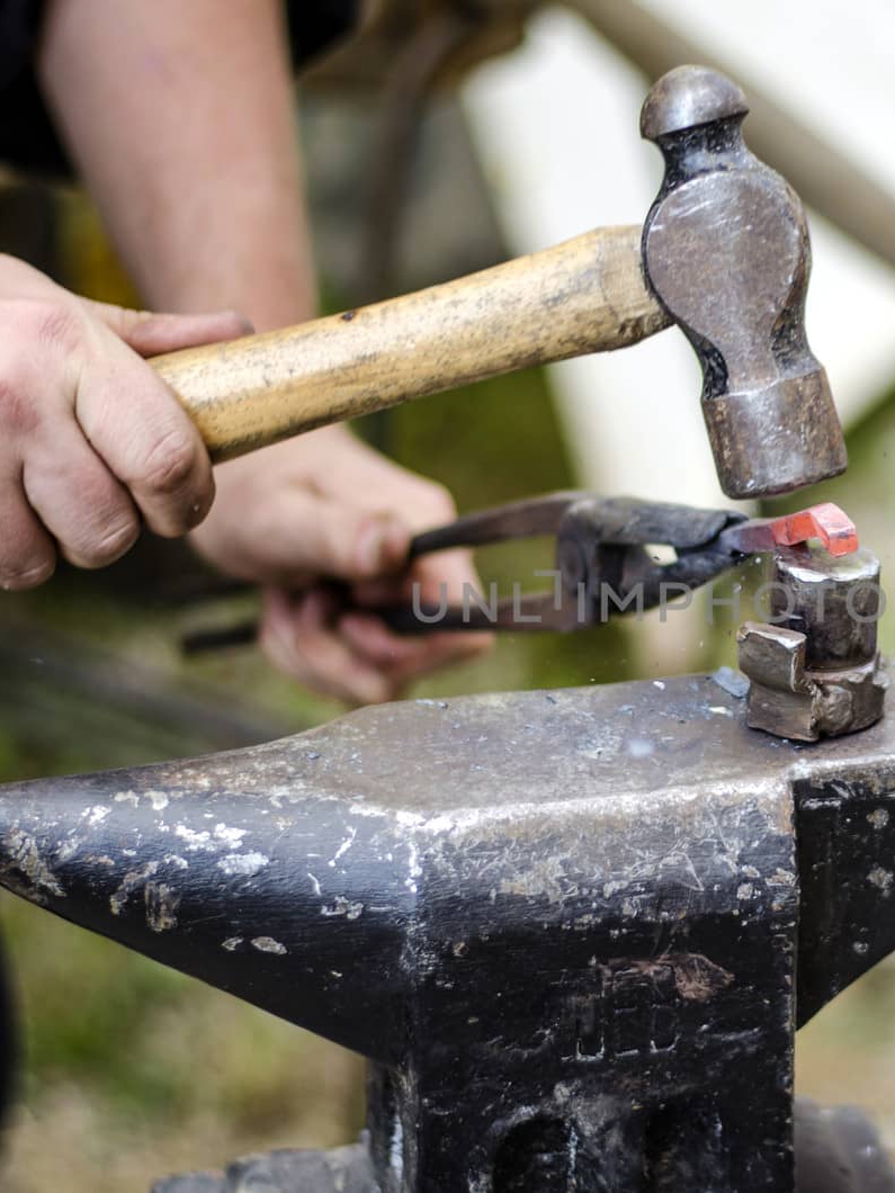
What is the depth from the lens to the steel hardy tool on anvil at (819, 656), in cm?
101.1
